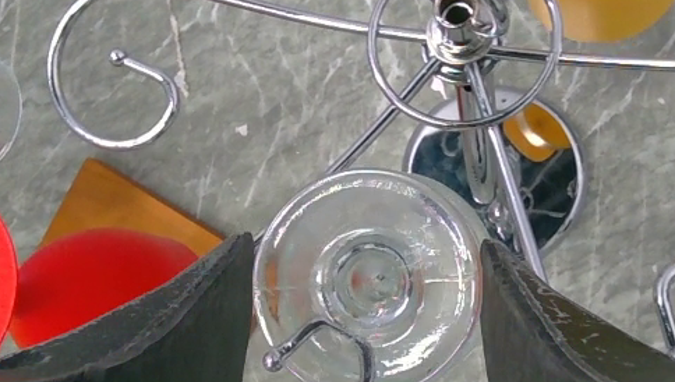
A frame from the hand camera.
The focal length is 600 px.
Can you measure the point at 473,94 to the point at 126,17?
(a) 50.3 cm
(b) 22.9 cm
a
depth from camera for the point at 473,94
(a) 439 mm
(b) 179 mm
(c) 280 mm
b
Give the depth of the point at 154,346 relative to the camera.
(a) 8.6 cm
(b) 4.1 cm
a
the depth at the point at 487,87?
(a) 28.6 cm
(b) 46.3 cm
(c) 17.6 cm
c
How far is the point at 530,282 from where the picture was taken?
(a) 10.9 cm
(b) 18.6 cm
a
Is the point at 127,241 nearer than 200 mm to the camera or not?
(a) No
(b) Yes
a
